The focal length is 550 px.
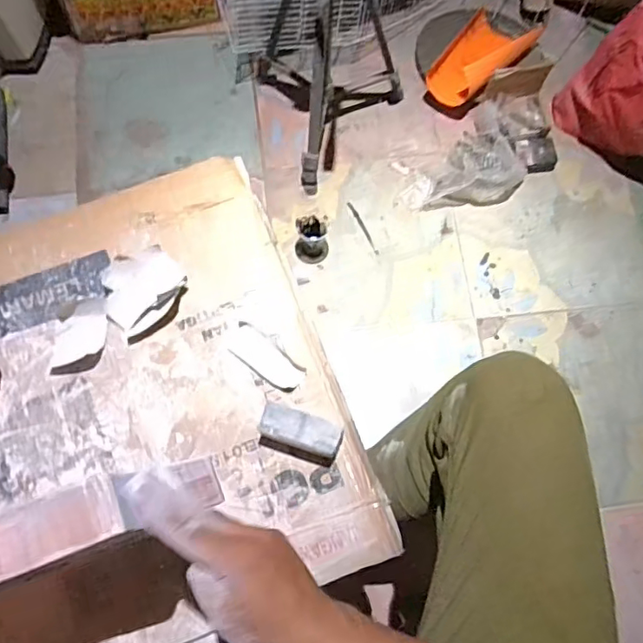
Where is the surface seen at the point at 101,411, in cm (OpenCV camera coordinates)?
(-25.7, 10.6, 63.1)

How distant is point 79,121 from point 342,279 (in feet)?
2.250

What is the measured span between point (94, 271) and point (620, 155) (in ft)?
3.566

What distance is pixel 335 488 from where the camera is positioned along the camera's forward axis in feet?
1.969

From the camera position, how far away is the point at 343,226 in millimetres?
1211

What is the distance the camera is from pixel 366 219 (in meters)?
1.222

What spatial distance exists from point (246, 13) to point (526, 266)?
2.654ft

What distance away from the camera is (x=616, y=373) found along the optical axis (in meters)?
1.084

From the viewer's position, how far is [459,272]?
1.179 meters

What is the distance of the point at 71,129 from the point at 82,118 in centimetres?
3.6

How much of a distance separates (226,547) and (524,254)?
101.9 centimetres

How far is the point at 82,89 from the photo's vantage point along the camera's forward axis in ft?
4.295

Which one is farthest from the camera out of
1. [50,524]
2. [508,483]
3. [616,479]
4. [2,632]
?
[616,479]

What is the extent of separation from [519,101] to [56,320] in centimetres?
102.5

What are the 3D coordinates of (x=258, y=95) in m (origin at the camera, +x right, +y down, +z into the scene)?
(-0.144, -0.497, 1.326)

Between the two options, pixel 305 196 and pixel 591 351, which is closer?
pixel 591 351

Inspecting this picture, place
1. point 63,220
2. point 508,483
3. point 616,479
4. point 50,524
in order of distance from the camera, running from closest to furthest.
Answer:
point 50,524, point 508,483, point 63,220, point 616,479

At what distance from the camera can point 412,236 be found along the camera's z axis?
3.965 feet

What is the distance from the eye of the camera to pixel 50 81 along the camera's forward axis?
1.313 meters

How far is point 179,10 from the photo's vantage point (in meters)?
1.314

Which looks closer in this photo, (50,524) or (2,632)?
(50,524)

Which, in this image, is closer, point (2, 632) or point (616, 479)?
point (2, 632)

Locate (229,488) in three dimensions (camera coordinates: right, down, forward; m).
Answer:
(-0.105, 0.190, 0.603)
